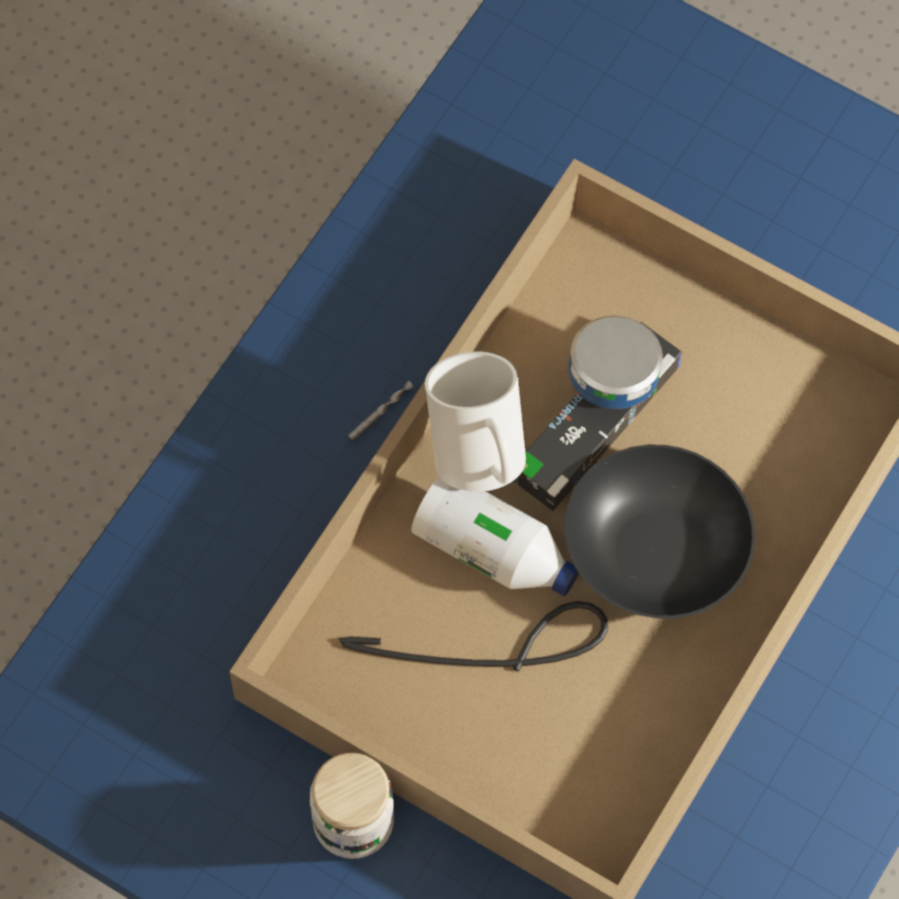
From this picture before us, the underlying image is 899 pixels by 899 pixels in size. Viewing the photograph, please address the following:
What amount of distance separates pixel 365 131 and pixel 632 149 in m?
1.087

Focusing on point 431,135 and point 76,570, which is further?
point 431,135

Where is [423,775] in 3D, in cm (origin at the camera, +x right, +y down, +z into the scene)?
(-2.2, 28.3, 264.2)

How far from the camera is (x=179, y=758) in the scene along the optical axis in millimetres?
2725

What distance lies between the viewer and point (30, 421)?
12.612 feet

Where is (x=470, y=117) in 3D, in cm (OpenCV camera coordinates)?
(2.1, -32.6, 298.2)

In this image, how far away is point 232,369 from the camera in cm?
287.4

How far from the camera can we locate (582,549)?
9.084 ft

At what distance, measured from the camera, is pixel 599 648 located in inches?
108.83

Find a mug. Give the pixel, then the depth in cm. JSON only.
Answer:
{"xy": [476, 421], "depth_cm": 269.0}

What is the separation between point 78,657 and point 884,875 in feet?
4.107

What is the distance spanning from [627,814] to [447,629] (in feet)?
0.778

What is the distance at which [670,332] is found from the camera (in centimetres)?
288.9

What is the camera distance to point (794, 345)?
2.884m

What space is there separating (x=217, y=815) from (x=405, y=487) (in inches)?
14.01

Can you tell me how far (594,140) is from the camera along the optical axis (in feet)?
9.752

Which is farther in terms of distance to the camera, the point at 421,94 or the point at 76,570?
the point at 421,94
